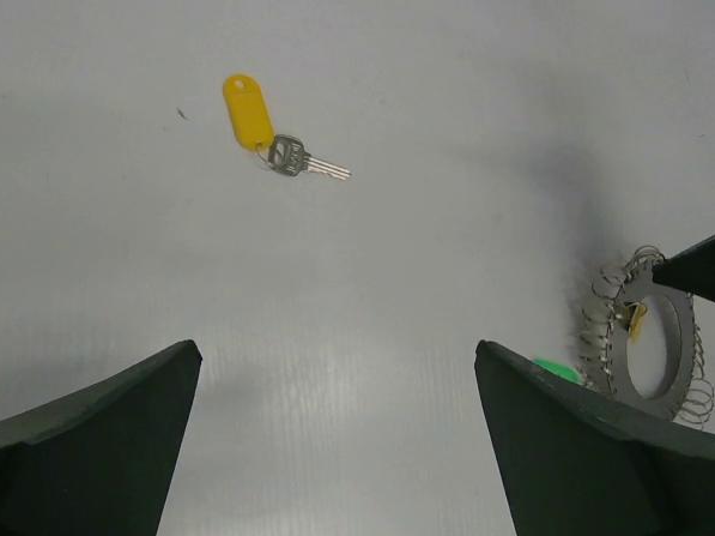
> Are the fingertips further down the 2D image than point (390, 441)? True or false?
false
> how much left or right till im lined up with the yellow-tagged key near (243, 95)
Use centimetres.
5.6 left
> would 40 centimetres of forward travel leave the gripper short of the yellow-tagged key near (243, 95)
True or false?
false
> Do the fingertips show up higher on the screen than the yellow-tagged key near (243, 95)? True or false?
false
